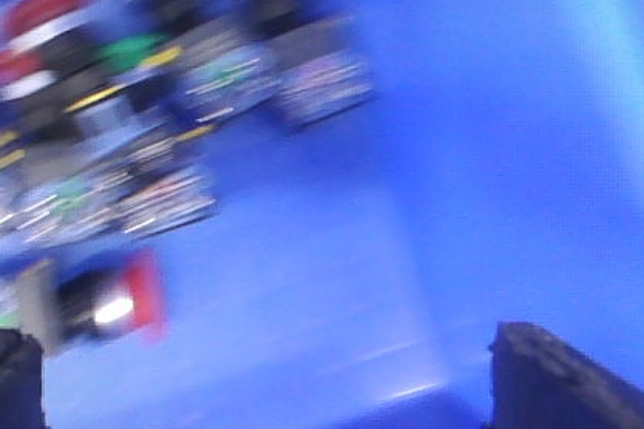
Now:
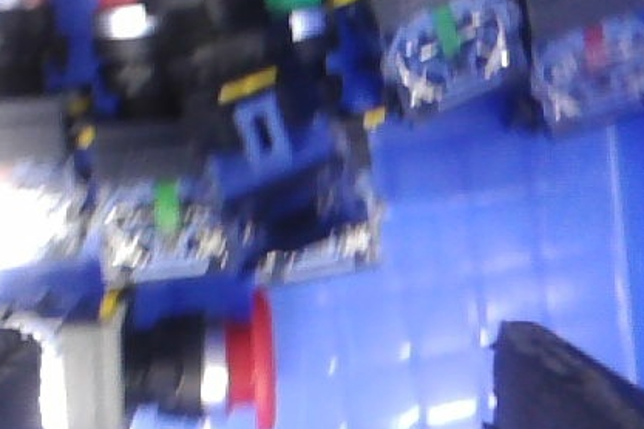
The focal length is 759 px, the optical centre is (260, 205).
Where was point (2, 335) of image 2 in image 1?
on the gripper
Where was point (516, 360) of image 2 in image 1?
on the gripper
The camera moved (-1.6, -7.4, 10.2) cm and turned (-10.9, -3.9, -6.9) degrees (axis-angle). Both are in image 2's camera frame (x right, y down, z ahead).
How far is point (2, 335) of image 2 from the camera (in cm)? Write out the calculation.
Match in image 1: it moves with the camera, so can't triangulate
Depth by eye ≈ 10.8 cm
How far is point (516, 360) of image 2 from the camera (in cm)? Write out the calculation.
Match in image 1: it moves with the camera, so can't triangulate
Depth by eye ≈ 10.6 cm
